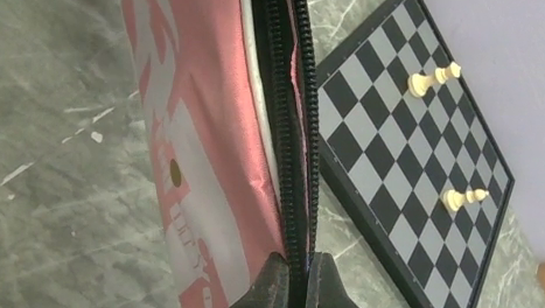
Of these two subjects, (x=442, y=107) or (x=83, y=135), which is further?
(x=442, y=107)

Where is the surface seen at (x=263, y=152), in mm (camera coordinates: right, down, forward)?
(-2, 0, 143)

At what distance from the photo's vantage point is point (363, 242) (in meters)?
0.459

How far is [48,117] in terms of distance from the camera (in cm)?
30.1

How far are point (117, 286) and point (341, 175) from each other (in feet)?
0.683

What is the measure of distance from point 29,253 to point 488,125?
1.924ft

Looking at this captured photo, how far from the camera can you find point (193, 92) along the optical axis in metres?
0.176

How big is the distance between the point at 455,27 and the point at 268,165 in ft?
1.843

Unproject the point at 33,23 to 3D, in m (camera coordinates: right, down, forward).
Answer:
(-0.136, -0.074, 0.311)

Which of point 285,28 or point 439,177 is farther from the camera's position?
point 439,177

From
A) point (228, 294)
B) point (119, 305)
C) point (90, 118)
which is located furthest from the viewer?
point (90, 118)

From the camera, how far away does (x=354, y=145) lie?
0.454 meters

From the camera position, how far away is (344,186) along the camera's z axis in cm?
43.1

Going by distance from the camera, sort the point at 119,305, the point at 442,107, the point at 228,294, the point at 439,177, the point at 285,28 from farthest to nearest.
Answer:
the point at 442,107
the point at 439,177
the point at 119,305
the point at 228,294
the point at 285,28

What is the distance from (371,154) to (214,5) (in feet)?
1.101

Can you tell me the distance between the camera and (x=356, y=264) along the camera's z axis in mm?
446

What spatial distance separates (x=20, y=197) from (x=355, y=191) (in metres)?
0.261

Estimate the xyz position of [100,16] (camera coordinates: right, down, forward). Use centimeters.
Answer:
(-10.8, -8.7, 34.2)

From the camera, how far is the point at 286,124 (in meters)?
0.138

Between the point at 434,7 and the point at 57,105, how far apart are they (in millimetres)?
483

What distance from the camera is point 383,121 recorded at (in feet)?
1.627

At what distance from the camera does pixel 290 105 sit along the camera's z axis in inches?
5.45

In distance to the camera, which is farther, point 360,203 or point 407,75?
point 407,75
